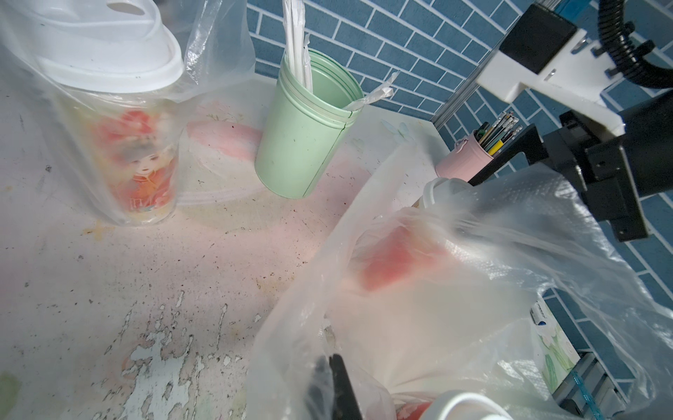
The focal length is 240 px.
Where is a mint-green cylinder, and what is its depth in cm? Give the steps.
Pixel: (309, 123)
Edges: (268, 115), (344, 135)
Size in pixels = sqrt((344 - 268)**2 + (135 - 115)**2) = 79 px
Real size ~ 9.9 cm
Depth = focal length * real size / size in pixels = 240 * 9.9 / 79 = 30.1 cm
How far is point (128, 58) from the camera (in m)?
0.138
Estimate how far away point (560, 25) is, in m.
0.122
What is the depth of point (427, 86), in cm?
71.2
